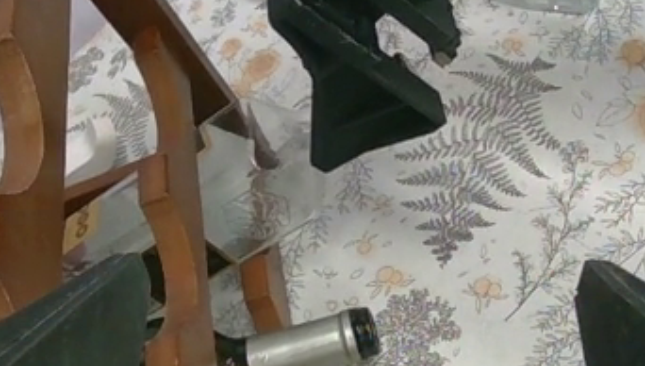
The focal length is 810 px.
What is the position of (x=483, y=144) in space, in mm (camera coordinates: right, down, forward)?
(103, -25, 509)

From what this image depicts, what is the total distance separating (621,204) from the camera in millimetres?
452

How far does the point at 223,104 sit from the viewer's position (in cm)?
50.3

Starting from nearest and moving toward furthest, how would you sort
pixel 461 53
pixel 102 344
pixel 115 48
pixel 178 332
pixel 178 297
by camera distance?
1. pixel 102 344
2. pixel 178 332
3. pixel 178 297
4. pixel 461 53
5. pixel 115 48

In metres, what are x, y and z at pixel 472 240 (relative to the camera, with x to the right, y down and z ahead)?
(0.089, 0.034, 0.476)

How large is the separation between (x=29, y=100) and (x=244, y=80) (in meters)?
0.334

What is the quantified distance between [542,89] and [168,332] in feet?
0.970

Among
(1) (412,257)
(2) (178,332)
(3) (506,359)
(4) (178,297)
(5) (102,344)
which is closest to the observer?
(5) (102,344)

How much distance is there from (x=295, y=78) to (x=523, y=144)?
0.186 meters

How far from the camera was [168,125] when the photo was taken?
0.427 meters

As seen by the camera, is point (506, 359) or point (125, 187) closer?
point (506, 359)

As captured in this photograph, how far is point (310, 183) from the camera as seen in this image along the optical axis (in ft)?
1.788

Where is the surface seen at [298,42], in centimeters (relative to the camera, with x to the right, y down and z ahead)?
(-0.9, -5.9, 34.4)

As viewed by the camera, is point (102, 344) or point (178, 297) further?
point (178, 297)

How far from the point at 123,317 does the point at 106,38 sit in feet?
2.003

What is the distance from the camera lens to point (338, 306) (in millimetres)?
487

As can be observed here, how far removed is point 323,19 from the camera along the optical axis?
1.081 ft

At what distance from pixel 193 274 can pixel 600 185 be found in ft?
0.793

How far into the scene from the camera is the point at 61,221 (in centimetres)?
28.5

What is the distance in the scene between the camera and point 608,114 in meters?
0.487

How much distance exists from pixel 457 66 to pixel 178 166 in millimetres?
233

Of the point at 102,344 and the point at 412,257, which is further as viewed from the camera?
the point at 412,257

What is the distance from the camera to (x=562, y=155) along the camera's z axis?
48.3 centimetres
